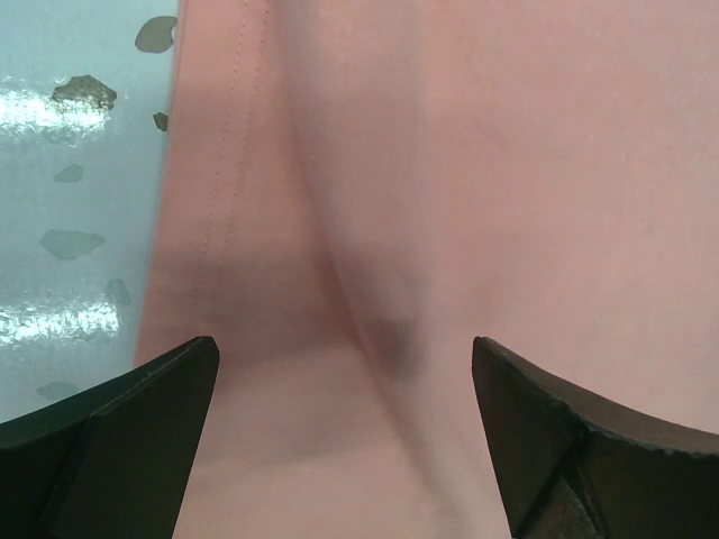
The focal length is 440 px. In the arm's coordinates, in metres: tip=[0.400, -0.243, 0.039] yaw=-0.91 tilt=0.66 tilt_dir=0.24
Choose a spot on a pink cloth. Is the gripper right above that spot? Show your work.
Pink cloth: pixel (406, 179)
Going straight down, the gripper lands at: (324, 319)
Error right in the picture ≈ 0.032 m
Error up in the picture ≈ 0.054 m
Picture right, in the arm's axes = (cos(yaw), sin(yaw)) = (cos(-0.91), sin(-0.91)) = (0.614, -0.790)
Picture up, in the arm's axes = (-sin(yaw), cos(yaw)) = (0.790, 0.614)
Move = error right × picture right + error up × picture up = 0.032 × (0.614, -0.790) + 0.054 × (0.790, 0.614) = (0.062, 0.008) m
Target = tip + move = (0.400, -0.243) + (0.062, 0.008) = (0.462, -0.235) m
Length of the move = √(0.062² + 0.008²) = 0.063 m
Lined up (within 0.02 m)? 0.063 ≥ 0.02, so no
